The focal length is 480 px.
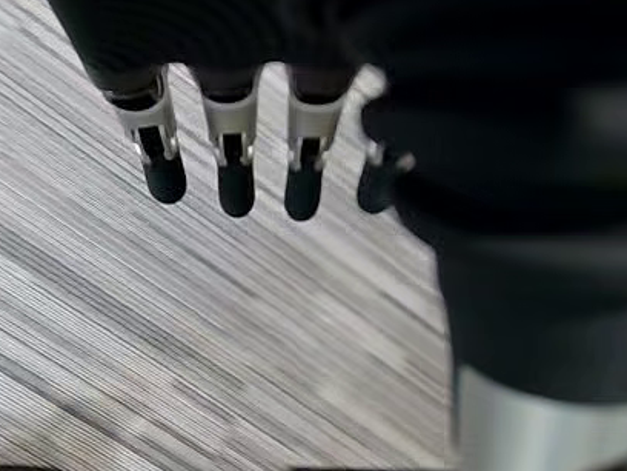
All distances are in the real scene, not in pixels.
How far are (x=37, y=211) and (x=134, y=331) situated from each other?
181 millimetres

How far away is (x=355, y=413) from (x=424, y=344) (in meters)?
0.162

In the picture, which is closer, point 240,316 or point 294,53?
point 294,53

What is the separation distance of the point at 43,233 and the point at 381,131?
59.1 cm

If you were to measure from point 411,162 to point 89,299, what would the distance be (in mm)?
565

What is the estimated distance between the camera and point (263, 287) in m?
0.643

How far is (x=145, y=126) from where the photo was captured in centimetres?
14.1

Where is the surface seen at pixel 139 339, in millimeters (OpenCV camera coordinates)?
(-208, 124, 554)

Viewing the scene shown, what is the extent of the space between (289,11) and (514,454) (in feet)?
0.228

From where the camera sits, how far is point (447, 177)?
0.180 ft

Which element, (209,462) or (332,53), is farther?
(209,462)

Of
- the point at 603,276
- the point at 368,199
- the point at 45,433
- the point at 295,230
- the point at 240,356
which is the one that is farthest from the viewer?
the point at 295,230

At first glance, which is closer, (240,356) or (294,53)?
(294,53)

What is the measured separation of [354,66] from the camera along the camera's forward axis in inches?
3.24

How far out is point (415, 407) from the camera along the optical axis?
0.667m

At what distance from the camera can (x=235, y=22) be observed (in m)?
0.074

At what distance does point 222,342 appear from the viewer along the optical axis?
1.941ft

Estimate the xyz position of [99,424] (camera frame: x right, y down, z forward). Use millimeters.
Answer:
(-237, 208, 505)

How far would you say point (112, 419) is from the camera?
511 millimetres

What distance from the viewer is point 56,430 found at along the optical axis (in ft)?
1.599

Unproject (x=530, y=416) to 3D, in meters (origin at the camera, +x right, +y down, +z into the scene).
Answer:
(0.028, 0.023, 0.060)

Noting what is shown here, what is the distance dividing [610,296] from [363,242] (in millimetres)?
694

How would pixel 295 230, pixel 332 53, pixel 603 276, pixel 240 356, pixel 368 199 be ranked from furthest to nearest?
1. pixel 295 230
2. pixel 240 356
3. pixel 368 199
4. pixel 332 53
5. pixel 603 276
